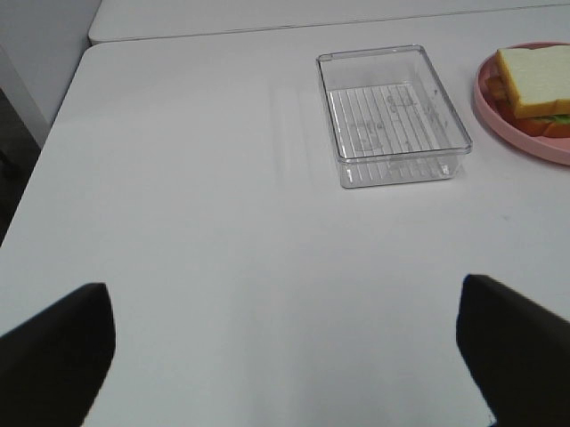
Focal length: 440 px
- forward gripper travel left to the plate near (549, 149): 0.342 meters
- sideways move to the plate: 0.281 meters to the right
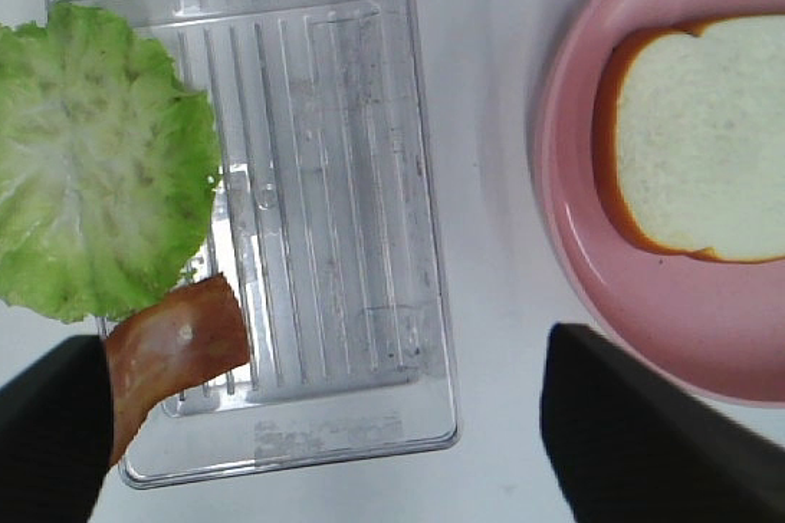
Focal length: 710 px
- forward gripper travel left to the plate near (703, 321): 0.174 meters
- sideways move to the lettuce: 0.089 meters to the left
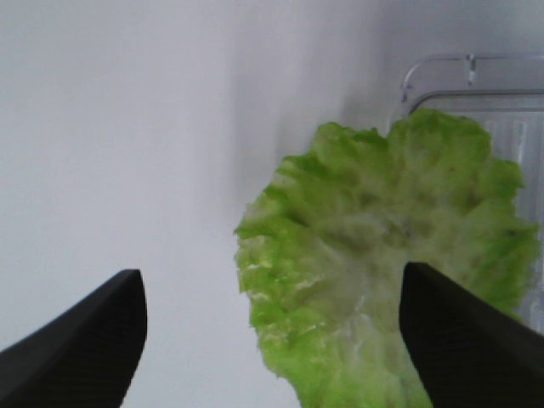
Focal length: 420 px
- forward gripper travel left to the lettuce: 0.017 meters
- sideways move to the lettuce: 0.031 meters to the right
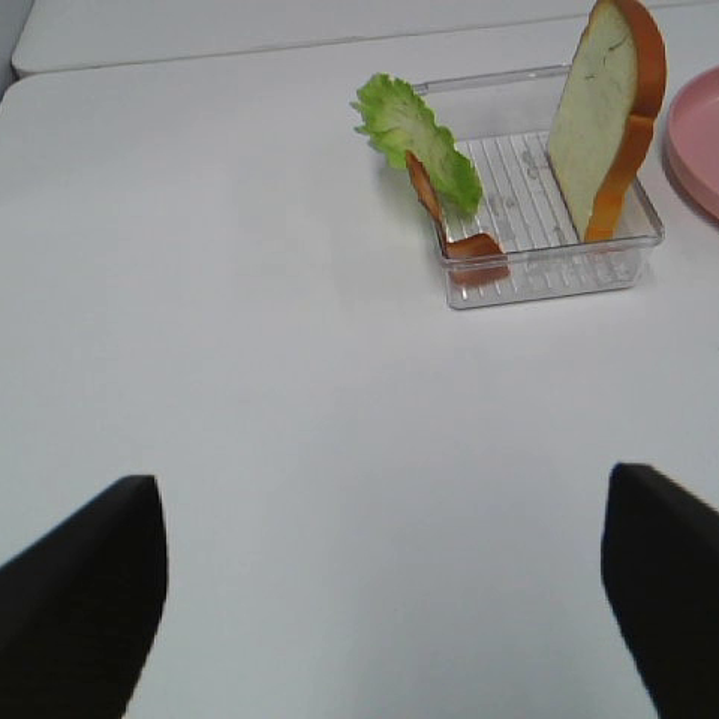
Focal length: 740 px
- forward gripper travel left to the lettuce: 0.420 meters
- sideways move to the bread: 0.144 meters to the right
